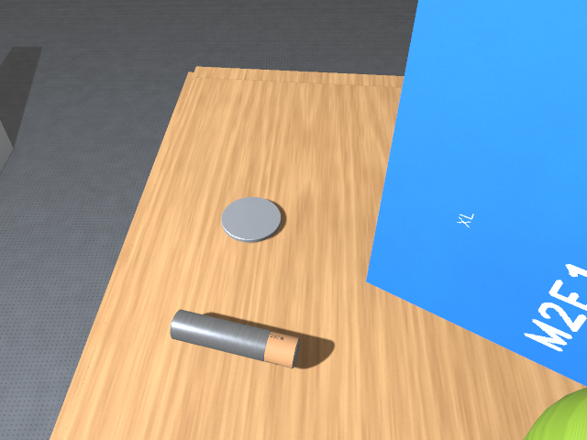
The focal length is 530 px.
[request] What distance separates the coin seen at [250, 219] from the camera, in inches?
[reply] 8.9 inches
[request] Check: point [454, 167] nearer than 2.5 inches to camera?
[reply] Nope
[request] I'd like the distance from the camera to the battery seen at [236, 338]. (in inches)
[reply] 7.0 inches
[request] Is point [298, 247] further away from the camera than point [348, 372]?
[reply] Yep
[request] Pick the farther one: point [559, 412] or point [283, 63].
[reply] Point [283, 63]
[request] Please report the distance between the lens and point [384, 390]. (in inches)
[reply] 6.9 inches
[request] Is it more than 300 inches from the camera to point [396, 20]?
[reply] Nope
